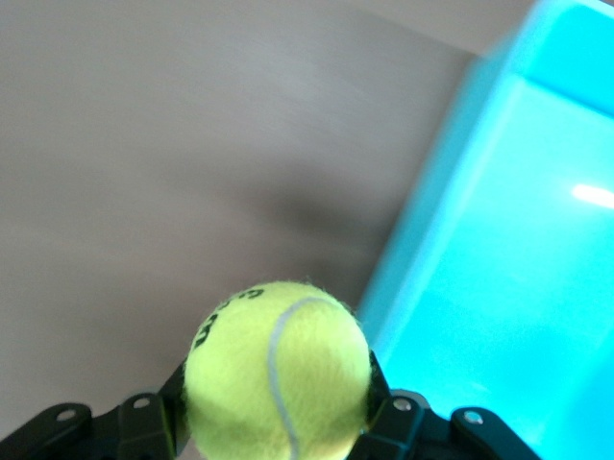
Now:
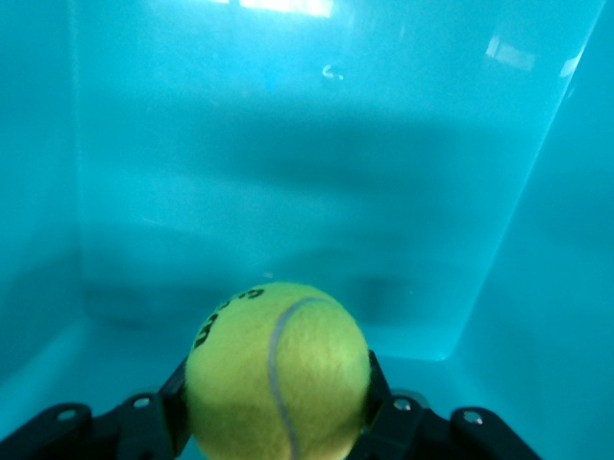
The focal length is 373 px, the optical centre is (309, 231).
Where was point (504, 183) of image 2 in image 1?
[593, 340]
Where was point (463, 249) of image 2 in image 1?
[561, 373]
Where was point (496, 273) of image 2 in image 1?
[581, 393]
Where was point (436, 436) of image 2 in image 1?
on the gripper
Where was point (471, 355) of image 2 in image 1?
[558, 444]
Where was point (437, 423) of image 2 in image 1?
on the gripper
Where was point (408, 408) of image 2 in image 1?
on the gripper
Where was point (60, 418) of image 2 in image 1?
on the gripper
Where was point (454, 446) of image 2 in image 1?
on the gripper
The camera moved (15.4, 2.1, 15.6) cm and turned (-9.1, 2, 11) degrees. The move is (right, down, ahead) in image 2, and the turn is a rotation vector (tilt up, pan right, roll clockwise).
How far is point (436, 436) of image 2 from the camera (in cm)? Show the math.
In image 1: it moves with the camera, so can't triangulate
Depth by eye ≈ 10.4 cm
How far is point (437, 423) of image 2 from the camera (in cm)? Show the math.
In image 1: it moves with the camera, so can't triangulate
Depth by eye ≈ 10.9 cm
